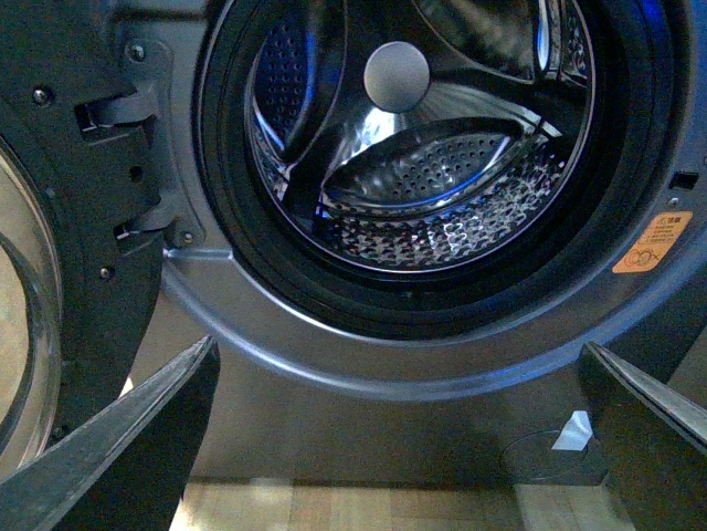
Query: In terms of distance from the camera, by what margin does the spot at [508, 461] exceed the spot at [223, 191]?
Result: 206 millimetres.
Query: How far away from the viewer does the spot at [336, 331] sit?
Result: 463 millimetres.
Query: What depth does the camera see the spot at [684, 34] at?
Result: 301 millimetres.
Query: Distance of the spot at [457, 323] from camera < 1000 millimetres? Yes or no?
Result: Yes.
